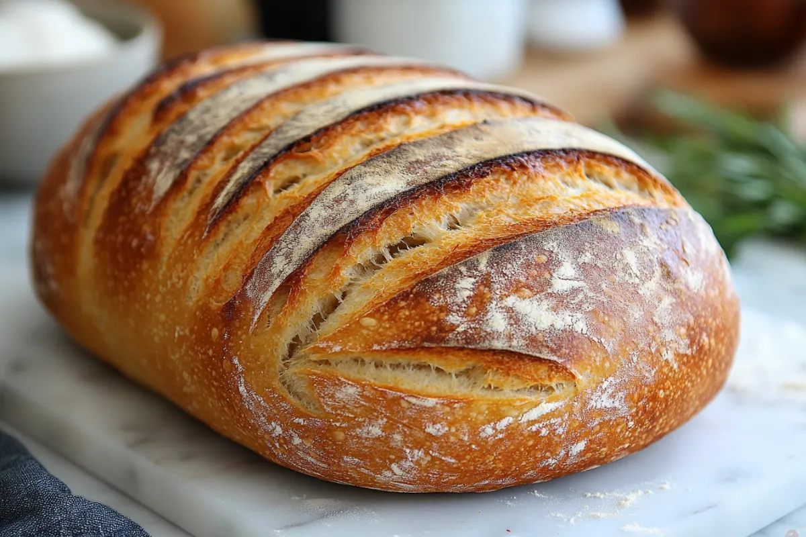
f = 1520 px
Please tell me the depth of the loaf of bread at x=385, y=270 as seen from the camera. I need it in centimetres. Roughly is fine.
46 centimeters
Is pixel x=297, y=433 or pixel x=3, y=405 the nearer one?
Pixel x=297, y=433
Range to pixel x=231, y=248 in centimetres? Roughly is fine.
48 centimeters
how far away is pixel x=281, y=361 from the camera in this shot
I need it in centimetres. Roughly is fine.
46 centimeters
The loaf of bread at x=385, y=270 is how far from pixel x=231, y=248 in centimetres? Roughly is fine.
5 centimeters
